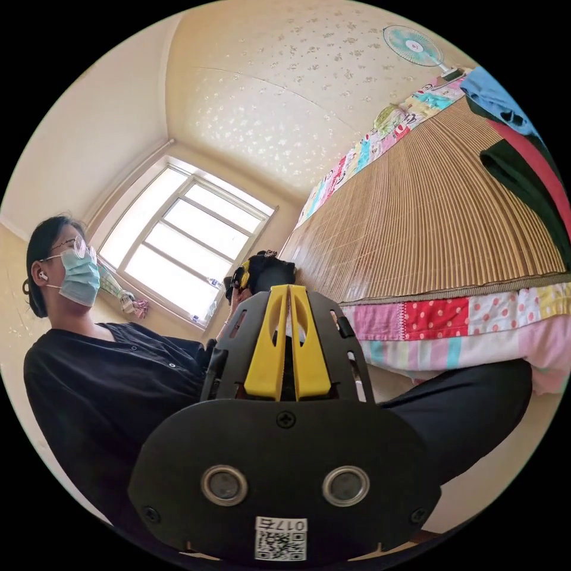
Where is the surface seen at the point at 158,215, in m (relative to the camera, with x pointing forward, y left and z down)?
(2.438, 2.325, -1.449)

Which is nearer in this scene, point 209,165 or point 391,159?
point 391,159

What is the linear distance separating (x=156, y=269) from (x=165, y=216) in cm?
105.0

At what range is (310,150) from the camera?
6.039 feet

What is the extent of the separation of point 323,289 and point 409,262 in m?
0.38

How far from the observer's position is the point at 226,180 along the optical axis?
2.56 metres

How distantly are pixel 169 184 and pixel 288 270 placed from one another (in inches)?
134.68

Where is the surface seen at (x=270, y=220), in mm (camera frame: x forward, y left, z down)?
(2763, 196, -1253)

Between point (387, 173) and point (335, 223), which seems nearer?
point (387, 173)

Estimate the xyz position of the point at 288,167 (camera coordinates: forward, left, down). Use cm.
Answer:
(225.9, -10.8, -202.4)

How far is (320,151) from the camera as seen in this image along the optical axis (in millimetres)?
1790

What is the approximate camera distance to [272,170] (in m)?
2.42

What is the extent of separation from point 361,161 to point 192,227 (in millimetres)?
2780

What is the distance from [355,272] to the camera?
1.857 feet

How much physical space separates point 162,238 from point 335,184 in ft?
9.48

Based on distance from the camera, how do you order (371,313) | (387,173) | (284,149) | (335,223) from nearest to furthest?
(371,313)
(387,173)
(335,223)
(284,149)

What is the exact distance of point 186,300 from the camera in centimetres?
248.5

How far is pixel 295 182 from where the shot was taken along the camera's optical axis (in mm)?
2506

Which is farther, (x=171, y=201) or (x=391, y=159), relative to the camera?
(x=171, y=201)

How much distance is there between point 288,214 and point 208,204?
1.54m

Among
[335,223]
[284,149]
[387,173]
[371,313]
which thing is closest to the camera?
[371,313]

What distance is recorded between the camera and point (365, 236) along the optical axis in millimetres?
622

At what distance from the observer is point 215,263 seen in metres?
2.67
